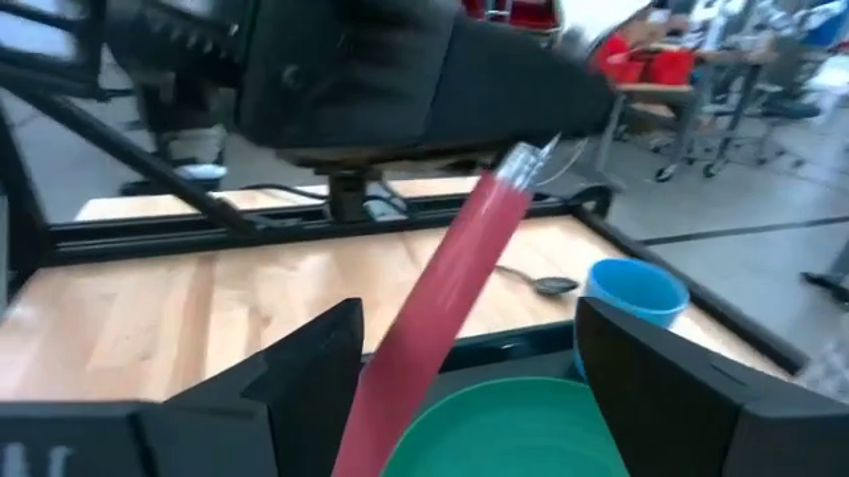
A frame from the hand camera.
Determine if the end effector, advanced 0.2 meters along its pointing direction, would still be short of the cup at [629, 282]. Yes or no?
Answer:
yes
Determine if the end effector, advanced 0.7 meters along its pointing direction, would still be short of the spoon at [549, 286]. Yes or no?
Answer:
no
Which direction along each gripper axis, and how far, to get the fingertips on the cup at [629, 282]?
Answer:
0.168 meters to the right / 0.113 meters down / 0.246 meters forward
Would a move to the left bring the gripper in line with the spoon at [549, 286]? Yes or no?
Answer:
no
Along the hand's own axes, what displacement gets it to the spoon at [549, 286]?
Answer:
0.133 meters to the right / 0.172 meters down / 0.356 meters forward
